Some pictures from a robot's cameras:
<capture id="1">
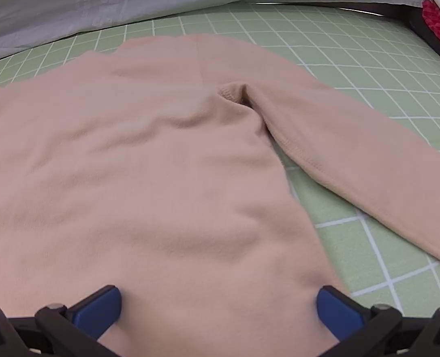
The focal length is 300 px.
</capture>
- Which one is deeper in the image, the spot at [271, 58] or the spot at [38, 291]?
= spot at [271, 58]
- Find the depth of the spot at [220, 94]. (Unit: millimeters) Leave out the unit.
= 225
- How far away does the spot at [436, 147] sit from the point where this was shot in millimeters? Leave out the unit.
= 232
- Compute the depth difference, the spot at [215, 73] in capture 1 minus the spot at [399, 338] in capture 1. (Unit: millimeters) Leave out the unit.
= 203
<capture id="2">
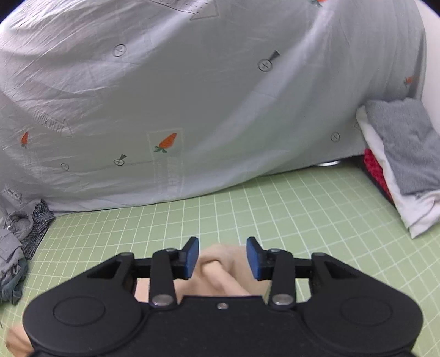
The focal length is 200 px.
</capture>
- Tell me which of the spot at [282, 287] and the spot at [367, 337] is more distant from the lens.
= spot at [282, 287]
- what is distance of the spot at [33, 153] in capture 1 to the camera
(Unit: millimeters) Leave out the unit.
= 214
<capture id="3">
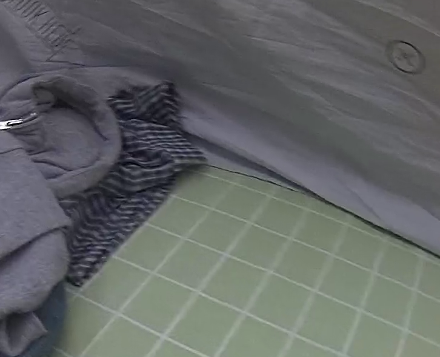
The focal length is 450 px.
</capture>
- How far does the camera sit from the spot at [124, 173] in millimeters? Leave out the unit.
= 414
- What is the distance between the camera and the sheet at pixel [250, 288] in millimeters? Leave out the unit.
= 337
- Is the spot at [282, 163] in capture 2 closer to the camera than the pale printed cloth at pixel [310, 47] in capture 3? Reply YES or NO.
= NO
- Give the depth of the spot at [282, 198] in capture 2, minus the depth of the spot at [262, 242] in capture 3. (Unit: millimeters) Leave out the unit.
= 89
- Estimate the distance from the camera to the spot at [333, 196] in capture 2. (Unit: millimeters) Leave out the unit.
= 442
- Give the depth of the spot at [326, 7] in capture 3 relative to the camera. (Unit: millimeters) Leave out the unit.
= 348
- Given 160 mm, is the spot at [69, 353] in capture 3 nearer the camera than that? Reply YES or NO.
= NO
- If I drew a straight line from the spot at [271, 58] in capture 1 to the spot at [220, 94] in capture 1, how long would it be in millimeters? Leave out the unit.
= 114
